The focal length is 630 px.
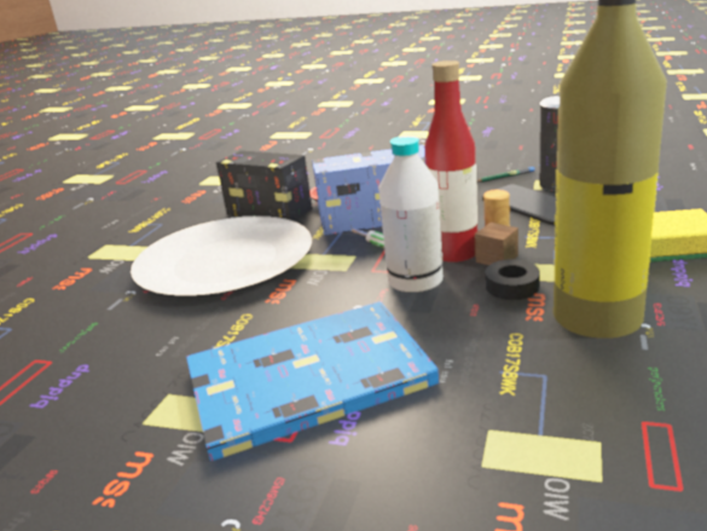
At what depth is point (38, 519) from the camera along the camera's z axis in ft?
1.578

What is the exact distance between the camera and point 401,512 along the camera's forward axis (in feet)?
1.446

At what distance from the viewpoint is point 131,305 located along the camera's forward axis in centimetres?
76.0

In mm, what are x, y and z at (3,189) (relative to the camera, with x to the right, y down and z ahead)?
(-652, -143, 1236)

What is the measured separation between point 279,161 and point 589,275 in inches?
19.84

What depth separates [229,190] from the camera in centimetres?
96.3

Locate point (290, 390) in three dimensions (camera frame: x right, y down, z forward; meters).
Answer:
(-0.053, 0.106, 0.554)

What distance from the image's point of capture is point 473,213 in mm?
747

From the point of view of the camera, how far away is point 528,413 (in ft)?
1.679

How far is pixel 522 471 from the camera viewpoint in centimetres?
45.8

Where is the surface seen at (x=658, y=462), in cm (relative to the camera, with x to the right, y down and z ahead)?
(22.0, 14.2, 44.8)

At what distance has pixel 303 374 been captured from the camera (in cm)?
57.2

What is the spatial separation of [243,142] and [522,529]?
111.1cm

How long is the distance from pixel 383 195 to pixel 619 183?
0.249 m

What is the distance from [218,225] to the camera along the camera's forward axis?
917 mm
